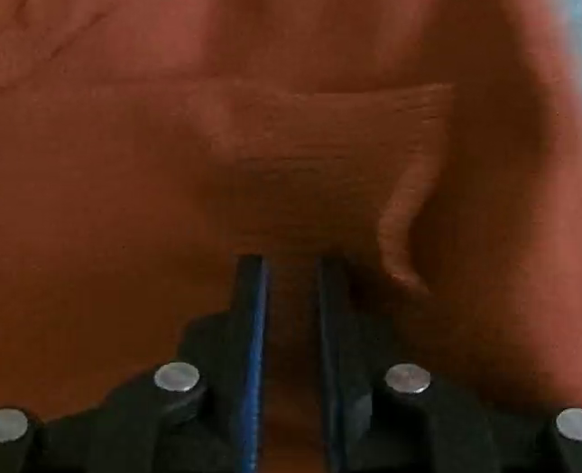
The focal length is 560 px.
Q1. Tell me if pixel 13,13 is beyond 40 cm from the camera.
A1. No.

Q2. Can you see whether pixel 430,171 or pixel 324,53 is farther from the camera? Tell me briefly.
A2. Looks like pixel 324,53.

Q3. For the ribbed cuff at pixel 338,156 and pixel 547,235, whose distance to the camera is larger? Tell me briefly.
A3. It's the ribbed cuff at pixel 338,156.

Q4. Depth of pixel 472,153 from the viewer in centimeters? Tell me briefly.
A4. It's about 11 cm away.

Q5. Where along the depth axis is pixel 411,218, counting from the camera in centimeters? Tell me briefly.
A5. Looks like 12 cm.

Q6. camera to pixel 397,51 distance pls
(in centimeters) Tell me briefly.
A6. It's roughly 13 cm from the lens.

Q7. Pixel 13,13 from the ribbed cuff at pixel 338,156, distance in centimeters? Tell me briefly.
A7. Looks like 16 cm.

